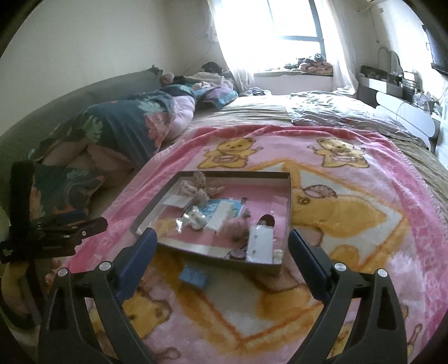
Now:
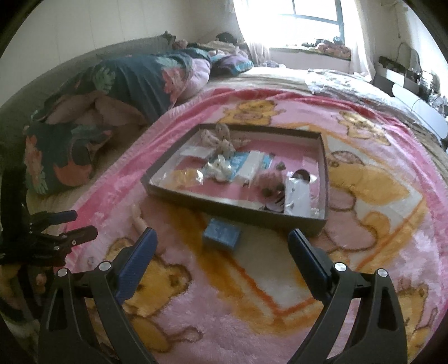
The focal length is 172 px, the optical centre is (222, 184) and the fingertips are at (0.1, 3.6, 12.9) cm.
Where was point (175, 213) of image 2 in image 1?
[159, 257]
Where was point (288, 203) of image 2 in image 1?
[250, 250]
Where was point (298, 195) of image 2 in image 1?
[259, 241]
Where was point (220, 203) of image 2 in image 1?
[193, 252]
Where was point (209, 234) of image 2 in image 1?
[183, 277]
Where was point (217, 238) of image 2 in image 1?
[189, 281]
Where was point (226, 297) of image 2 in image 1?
[198, 326]
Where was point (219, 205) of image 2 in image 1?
[192, 254]
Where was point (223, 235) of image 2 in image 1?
[194, 278]
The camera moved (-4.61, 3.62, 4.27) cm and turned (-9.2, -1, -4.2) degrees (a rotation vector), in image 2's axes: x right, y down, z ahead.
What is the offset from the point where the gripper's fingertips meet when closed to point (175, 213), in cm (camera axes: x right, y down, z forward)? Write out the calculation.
In image 1: (159, 257)
Lens distortion: too large to triangulate
Depth: about 26.3 cm
Right of the camera: about -7.3 cm
Down from the camera: about 4.6 cm
From the fingertips = (right, down, depth) - fingertips = (-7.3, 4.6, 26.3) - (0.1, 3.6, 12.9) = (-7.4, 1.0, 13.4) cm
If I closed now, would that point be between the fingertips? no
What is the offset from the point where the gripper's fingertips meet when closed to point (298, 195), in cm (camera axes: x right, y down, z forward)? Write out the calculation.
In image 1: (259, 241)
Lens distortion: small
Without the rotation = (259, 241) rotated by (9.2, 1, 4.2) degrees = (257, 214)
Parallax in x = 257 - 298 = -41 px
Pixels from centre = 257 - 222 = 35 px
Depth = (focal length * move right - pixels from centre * move ahead) / parallax = (172 * (-4.61) - 35 * 4.27) / (-41) = (-792.92 - 149.45) / (-41) = -942.37 / (-41) = 23.0 cm
Right of the camera: about 10.9 cm
Down from the camera: about 1.6 cm
From the fingertips = (right, down, depth) - fingertips = (10.9, 1.6, 23.0) - (0.1, 3.6, 12.9) = (10.8, -2.0, 10.1) cm
If I closed now, would that point be between the fingertips? no
